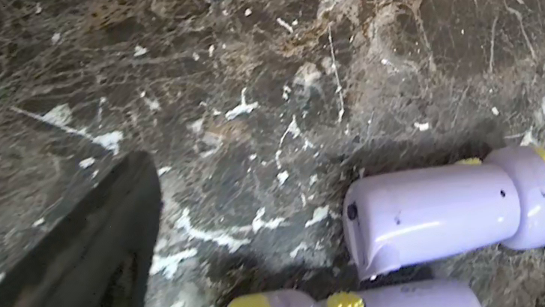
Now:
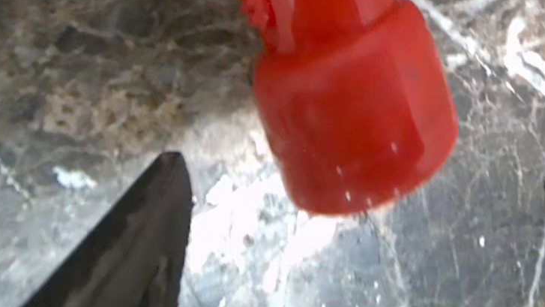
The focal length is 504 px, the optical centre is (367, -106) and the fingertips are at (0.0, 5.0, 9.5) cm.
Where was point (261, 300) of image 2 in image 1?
[367, 40]
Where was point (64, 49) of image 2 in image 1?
out of view
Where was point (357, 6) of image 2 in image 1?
out of view
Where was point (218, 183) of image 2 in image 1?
out of view
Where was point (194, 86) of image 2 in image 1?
out of view
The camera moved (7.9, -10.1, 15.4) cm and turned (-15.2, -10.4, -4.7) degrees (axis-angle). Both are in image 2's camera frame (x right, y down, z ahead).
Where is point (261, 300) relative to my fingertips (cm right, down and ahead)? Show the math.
Same point in image 1: (367, 40)
Lens distortion: small
Without the rotation = (367, 40) rotated by (15.2, 10.4, 4.7) degrees = (452, -93)
Parallax in y = -93 - 300 = -393 px
Pixels from centre = -93 - (-106) = 13 px
Depth = (focal length * move down - pixels from centre * move ahead) / parallax = (504 * (-10.1) - 13 * 15.4) / (-393) = (-5090.4 - 200.2) / (-393) = -5290.6 / (-393) = 13.5 cm
Right of the camera ~ -2.9 cm
Down from the camera ~ 10.2 cm
Offset = (right, down, depth) - fingertips = (-2.9, 10.2, 13.5) - (0.0, 5.0, 9.5) = (-2.9, 5.2, 4.0) cm
Is that point where the fingertips would close? no
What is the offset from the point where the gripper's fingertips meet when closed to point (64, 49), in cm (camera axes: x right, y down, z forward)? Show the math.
Same point in image 1: out of view, so can't triangulate
Depth by eye ~ 12.3 cm
Right of the camera ~ -7.4 cm
Down from the camera ~ 3.5 cm
Offset = (right, down, depth) - fingertips = (-7.4, 3.5, 12.3) - (0.0, 5.0, 9.5) = (-7.4, -1.5, 2.8) cm
Is that point where the fingertips would close? no
